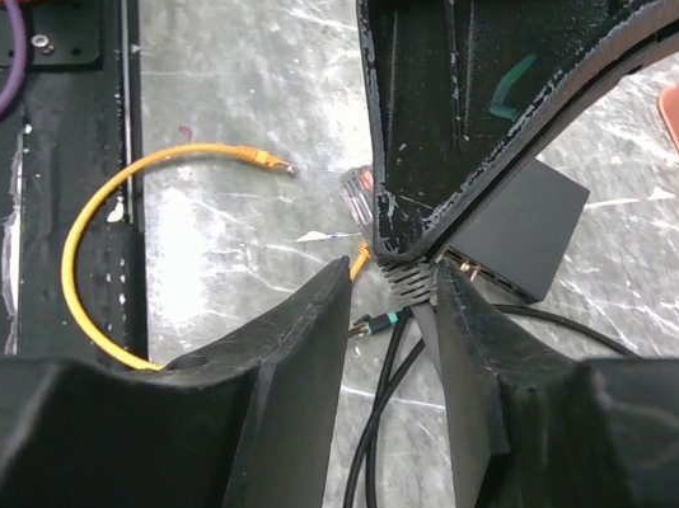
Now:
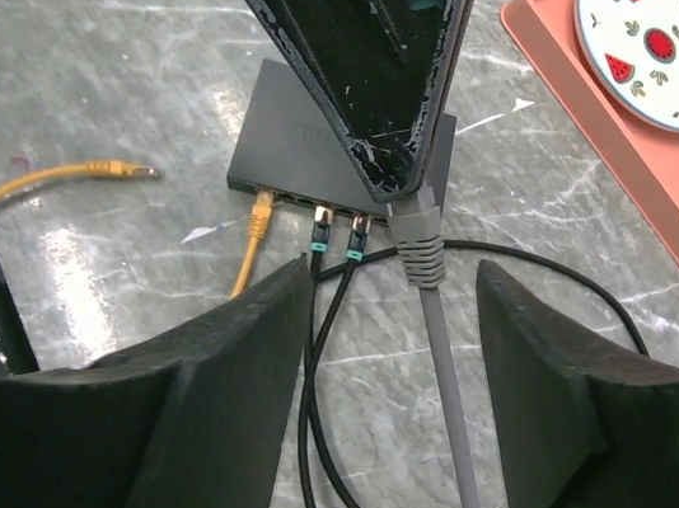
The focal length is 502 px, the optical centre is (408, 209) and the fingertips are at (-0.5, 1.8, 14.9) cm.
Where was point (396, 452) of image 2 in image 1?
out of view
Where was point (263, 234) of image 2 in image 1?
[371, 254]
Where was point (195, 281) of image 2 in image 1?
[297, 280]
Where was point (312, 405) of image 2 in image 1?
[372, 438]
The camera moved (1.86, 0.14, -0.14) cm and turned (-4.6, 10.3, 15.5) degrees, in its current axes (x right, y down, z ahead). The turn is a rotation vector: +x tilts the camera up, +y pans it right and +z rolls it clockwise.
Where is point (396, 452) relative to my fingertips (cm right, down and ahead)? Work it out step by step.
In image 1: out of view, so can't triangulate
Depth by eye ≈ 34.9 cm
Right of the camera ≈ -0.9 cm
Down from the camera ≈ 17.1 cm
Offset = (right, down, depth) − fingertips = (-0.9, 17.1, 34.9) − (-0.5, 1.8, 14.9) = (-0.4, 15.3, 20.0) cm
If I closed now, would that point be between the fingertips? no
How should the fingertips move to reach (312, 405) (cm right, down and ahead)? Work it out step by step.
In image 1: (372, 438)
Lens distortion: small
Without the rotation = (372, 438) rotated by (4.6, -10.3, -15.5) degrees = (340, 408)
Disparity in x = 340 − 312 = 28 px
Pixels from centre = 340 − 408 = -68 px
Depth = (focal length × move right − pixels from centre × move ahead) / disparity = (502 × 1.86 − (-68) × (-0.14)) / 28 = (933.72 − 9.52) / 28 = 924.2 / 28 = 33.0 cm
Right of the camera = (x − centre x) × depth / focal length = (312 − 408) × 33.0 / 502 = -6.3 cm
Down from the camera = (y − centre y) × depth / focal length = (405 − 209) × 33.0 / 502 = 12.9 cm
Offset = (right, down, depth) − fingertips = (-6.3, 12.9, 33.0) − (-0.5, 1.8, 14.9) = (-5.8, 11.1, 18.1) cm
If I closed now, would that point be between the fingertips? no
